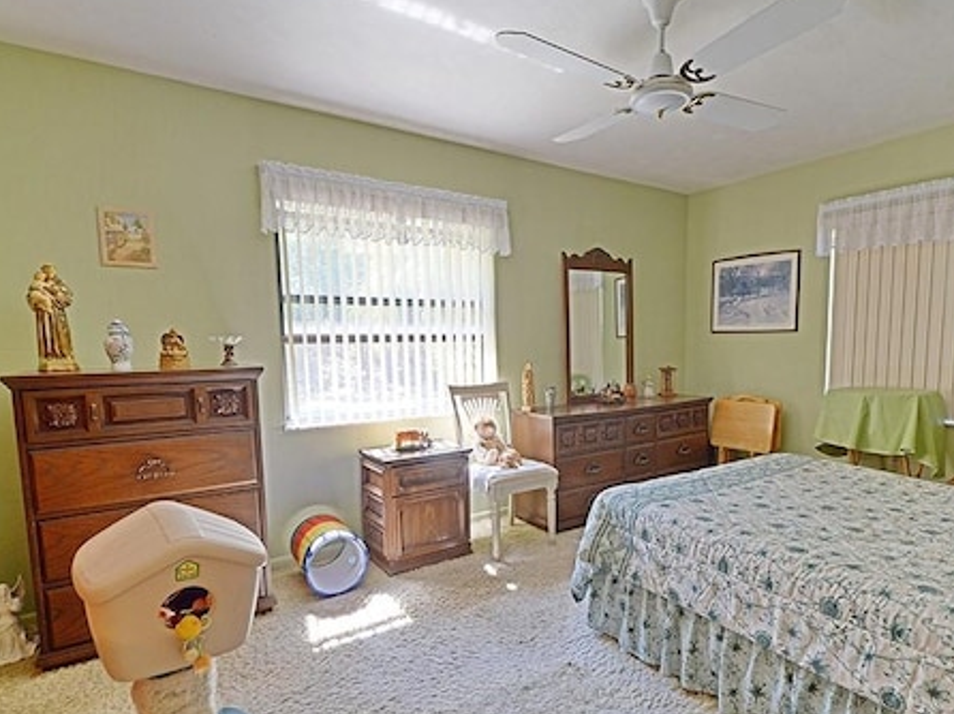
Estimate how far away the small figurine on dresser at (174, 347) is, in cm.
258.8
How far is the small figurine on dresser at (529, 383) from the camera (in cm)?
412.5
